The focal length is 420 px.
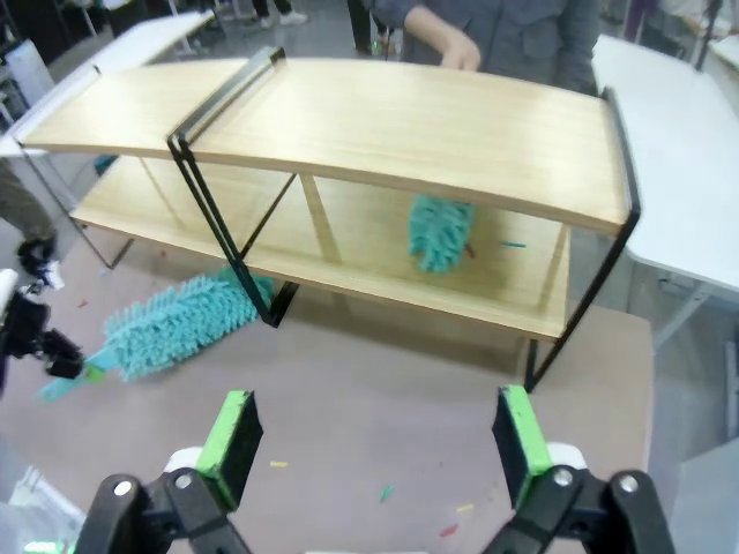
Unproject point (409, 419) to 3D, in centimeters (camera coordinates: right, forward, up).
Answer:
(5.3, 54.5, -18.3)

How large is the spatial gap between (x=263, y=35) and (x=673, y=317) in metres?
3.605

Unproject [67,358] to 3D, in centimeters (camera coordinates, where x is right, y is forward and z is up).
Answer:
(-43.0, 47.6, -10.4)

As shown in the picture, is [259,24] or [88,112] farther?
[259,24]

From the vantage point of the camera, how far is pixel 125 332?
531 mm

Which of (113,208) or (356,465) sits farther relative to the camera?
(113,208)

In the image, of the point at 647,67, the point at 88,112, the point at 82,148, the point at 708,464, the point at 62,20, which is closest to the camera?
the point at 82,148

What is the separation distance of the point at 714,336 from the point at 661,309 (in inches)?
11.81

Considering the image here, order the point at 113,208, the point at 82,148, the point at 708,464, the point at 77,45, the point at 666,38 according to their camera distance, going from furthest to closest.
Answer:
the point at 77,45
the point at 666,38
the point at 708,464
the point at 113,208
the point at 82,148

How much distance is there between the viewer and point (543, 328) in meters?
0.427

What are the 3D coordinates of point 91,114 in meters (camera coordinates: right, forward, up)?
(-0.399, 0.468, 0.244)

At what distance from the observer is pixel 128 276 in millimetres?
735

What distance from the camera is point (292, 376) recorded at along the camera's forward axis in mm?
594

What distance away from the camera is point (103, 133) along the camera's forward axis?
1.396 ft

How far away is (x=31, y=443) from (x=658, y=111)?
1.651 m

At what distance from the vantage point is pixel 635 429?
1.612 ft

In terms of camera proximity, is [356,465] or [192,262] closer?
[356,465]

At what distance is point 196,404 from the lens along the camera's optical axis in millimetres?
578

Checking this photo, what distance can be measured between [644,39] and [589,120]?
237.8 cm

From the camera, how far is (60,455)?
53.1 cm

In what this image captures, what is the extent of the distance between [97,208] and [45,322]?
25.9cm

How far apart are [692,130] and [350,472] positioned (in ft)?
3.829

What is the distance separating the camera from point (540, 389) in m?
0.548
